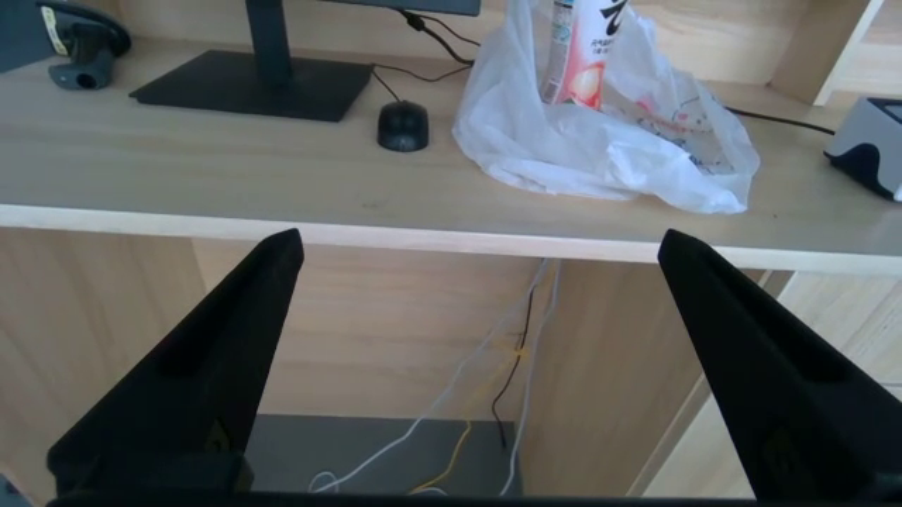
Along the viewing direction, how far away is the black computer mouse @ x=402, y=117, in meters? 0.46 meters
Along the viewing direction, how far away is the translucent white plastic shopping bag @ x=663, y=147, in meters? 0.34 meters
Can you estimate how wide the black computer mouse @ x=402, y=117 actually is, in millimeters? 49 millimeters
